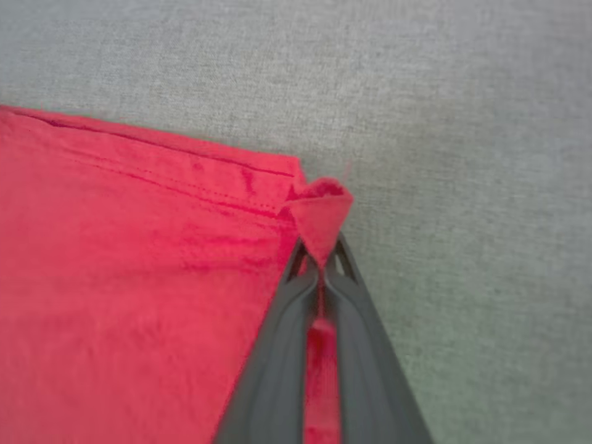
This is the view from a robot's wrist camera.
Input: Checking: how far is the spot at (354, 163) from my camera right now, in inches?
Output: 5.6 in.
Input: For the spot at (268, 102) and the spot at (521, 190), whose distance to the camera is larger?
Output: The spot at (268, 102).
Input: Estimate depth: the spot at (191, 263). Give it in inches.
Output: 5.9 in.
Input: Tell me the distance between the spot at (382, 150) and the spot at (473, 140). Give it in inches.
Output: 1.7 in.
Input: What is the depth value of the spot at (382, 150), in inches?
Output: 5.6 in.
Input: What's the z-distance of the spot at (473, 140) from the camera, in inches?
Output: 5.3 in.
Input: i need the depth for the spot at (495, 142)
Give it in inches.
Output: 5.2 in.
